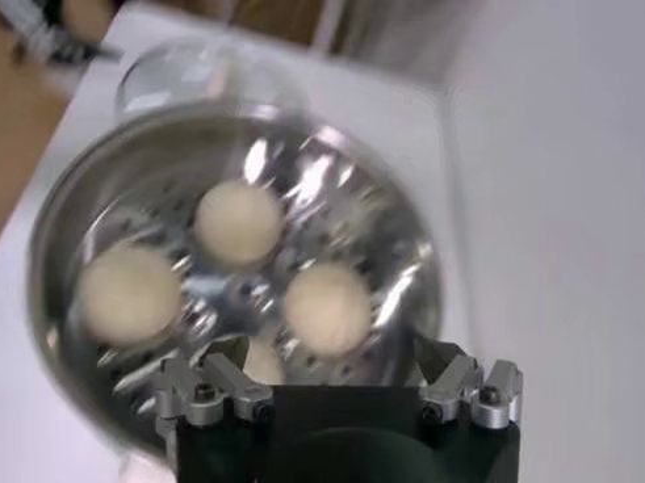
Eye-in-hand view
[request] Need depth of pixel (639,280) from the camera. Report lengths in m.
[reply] 0.375 m
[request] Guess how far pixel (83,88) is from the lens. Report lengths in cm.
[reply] 62.6 cm
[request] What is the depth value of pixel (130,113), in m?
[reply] 0.625 m
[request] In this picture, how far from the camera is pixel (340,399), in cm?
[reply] 15.7 cm
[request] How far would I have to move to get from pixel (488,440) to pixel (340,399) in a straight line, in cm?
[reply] 5.0 cm
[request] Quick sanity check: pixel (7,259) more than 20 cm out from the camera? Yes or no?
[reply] yes
